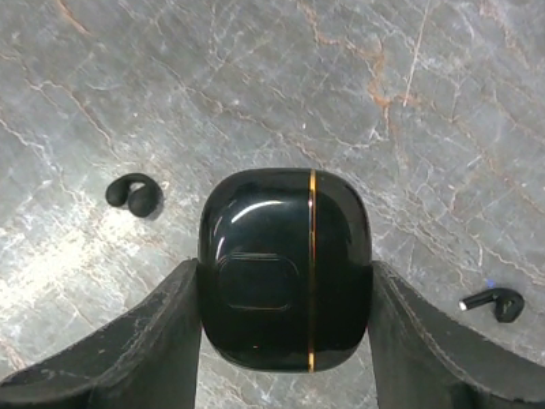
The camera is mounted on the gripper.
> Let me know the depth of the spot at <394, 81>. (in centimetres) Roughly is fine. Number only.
30
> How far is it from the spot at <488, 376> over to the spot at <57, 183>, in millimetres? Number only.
262
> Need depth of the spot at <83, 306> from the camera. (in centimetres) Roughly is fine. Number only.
28
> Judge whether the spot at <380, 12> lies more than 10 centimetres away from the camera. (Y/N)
Y
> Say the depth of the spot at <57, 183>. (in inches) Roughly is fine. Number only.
11
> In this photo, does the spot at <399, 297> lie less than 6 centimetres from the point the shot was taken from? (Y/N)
N
